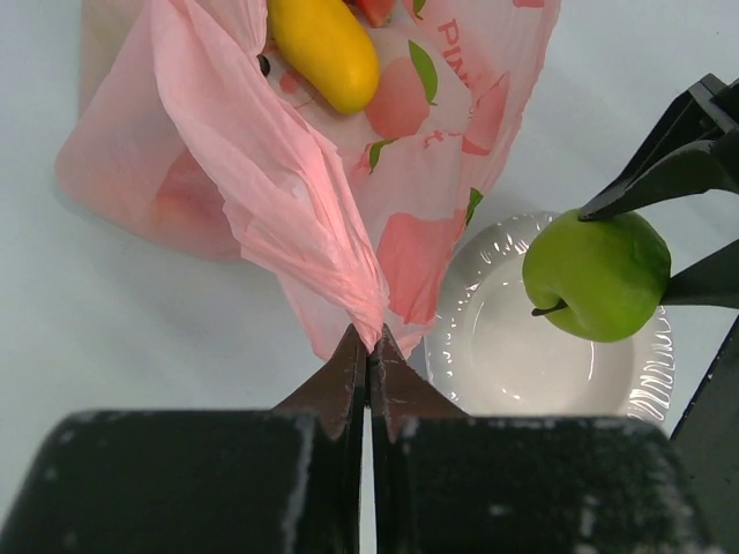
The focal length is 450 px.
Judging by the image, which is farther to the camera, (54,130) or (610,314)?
(54,130)

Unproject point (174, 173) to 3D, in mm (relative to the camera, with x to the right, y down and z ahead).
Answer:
(-139, -74, 314)

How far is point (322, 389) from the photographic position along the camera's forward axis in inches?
3.59

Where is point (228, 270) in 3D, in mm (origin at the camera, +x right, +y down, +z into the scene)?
(-109, -6, 336)

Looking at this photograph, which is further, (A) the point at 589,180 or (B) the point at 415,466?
(A) the point at 589,180

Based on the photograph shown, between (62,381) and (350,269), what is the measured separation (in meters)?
0.276

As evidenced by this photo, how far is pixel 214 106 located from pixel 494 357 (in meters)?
0.291

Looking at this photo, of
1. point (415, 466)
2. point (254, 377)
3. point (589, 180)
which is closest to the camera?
point (415, 466)

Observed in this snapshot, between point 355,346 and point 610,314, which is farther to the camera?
point 610,314

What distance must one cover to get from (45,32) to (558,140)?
1.431ft

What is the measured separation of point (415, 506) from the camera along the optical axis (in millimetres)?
32

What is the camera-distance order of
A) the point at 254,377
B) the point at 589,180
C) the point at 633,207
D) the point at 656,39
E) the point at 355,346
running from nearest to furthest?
the point at 355,346, the point at 633,207, the point at 254,377, the point at 589,180, the point at 656,39

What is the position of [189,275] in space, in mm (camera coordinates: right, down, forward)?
(-135, -3, 330)

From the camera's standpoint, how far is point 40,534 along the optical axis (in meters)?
0.029

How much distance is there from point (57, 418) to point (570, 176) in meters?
0.451

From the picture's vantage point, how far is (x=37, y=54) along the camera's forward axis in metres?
0.341

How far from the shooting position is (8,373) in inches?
11.60

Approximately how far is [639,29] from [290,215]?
524 millimetres

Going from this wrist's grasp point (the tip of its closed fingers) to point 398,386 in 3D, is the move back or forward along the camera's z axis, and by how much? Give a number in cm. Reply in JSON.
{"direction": "back", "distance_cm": 5.6}

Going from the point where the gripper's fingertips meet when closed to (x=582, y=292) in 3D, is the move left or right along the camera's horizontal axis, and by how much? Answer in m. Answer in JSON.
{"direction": "right", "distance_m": 0.116}

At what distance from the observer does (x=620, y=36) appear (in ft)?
1.525

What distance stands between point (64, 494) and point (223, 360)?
0.308m

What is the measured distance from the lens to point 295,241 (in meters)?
0.127

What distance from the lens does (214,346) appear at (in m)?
0.324

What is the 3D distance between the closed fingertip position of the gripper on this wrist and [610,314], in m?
0.159

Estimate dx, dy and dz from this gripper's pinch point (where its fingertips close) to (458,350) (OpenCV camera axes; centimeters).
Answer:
(6.7, 3.6, 19.2)

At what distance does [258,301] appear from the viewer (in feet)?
1.104
